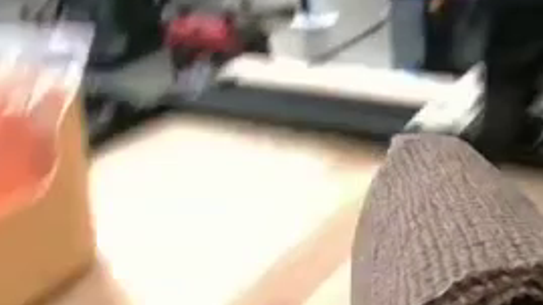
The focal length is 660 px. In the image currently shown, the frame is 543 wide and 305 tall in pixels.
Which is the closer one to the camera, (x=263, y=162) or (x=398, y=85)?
(x=263, y=162)

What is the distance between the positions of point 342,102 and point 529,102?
0.212 m

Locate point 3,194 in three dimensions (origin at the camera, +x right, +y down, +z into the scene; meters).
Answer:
(-0.176, 0.030, 0.468)

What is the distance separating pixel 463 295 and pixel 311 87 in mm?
625

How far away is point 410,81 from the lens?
69.5 centimetres

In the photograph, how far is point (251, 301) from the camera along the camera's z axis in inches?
15.79

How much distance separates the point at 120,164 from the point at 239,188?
0.134 metres

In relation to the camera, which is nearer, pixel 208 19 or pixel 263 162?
pixel 263 162

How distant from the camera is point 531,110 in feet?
1.607

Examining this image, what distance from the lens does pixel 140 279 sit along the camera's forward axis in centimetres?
44.1

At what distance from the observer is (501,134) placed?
50.5 cm

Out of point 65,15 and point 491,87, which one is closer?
point 491,87

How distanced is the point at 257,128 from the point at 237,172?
9.8cm

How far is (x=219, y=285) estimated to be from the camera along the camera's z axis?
42.3 cm

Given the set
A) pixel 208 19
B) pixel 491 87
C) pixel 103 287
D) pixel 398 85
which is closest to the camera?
pixel 103 287

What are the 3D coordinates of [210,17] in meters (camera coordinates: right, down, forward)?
(-0.233, -0.548, 2.841)

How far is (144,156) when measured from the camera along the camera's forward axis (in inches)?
24.95

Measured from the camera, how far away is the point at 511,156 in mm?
507

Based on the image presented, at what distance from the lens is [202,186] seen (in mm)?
558

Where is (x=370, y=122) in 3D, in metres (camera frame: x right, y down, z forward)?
(0.091, -0.027, 0.594)

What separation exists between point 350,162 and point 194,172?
0.135m

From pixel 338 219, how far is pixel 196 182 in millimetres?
141

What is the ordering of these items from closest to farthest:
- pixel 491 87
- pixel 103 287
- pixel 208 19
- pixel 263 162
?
pixel 103 287
pixel 491 87
pixel 263 162
pixel 208 19
